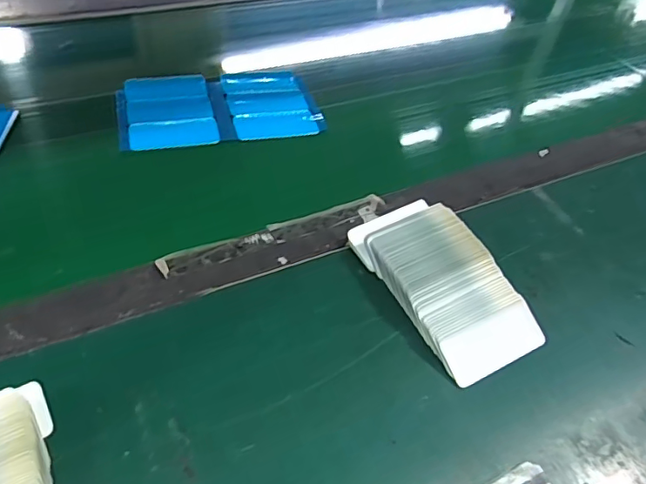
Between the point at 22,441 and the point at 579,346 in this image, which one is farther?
the point at 579,346

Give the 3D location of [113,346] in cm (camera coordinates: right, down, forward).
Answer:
(-13.8, 6.9, 34.1)

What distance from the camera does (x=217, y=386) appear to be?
33.2 cm

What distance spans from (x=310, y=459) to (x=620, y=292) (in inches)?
11.62

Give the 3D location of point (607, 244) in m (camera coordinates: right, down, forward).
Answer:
(0.258, 0.002, 0.469)

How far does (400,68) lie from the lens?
67.0cm

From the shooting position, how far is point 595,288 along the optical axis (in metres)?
0.43

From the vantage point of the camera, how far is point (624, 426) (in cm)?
34.8

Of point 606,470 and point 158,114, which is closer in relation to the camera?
point 606,470

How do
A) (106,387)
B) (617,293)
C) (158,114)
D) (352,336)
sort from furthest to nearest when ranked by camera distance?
(158,114), (617,293), (352,336), (106,387)

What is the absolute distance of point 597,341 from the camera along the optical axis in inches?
15.45

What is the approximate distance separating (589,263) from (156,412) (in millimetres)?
372

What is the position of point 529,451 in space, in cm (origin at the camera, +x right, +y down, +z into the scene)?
(13.1, 13.3, 32.7)

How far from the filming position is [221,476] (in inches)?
11.65

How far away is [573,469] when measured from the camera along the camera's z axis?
32.0 centimetres

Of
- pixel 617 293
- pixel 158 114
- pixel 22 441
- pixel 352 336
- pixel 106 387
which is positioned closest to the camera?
pixel 22 441

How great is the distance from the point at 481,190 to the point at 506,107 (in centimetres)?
188.4

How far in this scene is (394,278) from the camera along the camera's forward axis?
38.4 centimetres

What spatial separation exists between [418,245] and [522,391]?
126 millimetres

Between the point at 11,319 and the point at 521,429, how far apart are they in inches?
13.60

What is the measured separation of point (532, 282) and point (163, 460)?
308 millimetres

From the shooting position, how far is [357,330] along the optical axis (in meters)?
0.38

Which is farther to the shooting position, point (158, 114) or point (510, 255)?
point (158, 114)
